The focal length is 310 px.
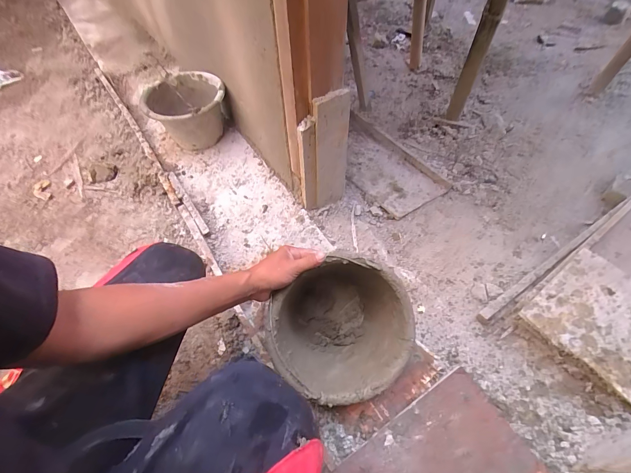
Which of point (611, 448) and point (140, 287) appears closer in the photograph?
point (140, 287)

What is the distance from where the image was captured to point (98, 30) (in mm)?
1736

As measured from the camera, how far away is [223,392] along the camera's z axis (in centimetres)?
24.6

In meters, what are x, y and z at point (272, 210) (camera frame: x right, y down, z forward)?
(-0.123, -0.074, 0.890)

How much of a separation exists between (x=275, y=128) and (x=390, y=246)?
1.501ft

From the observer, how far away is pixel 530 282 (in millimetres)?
751

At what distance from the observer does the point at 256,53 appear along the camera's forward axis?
2.321 feet

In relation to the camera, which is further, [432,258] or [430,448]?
[432,258]

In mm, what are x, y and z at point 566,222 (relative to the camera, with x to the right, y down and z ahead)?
(836, -46, 1025)

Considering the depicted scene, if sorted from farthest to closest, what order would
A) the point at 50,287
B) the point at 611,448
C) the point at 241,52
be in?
the point at 241,52 > the point at 611,448 > the point at 50,287

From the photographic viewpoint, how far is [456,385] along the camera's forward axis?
0.59 m

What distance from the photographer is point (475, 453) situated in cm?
53.4

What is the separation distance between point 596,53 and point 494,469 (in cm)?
203.6

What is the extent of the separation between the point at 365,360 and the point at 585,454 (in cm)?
40.6

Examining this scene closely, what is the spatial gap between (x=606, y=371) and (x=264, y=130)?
3.009 feet

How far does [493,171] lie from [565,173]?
244mm

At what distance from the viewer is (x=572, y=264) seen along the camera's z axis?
737mm

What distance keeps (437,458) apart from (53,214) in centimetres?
115.9

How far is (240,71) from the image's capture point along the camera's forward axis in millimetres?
829

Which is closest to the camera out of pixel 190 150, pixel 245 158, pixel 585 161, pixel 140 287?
pixel 140 287

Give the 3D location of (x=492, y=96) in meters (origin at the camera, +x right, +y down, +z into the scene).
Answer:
(0.835, -0.660, 1.451)

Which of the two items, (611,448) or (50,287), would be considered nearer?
(50,287)

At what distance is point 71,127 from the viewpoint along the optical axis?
1.17 metres
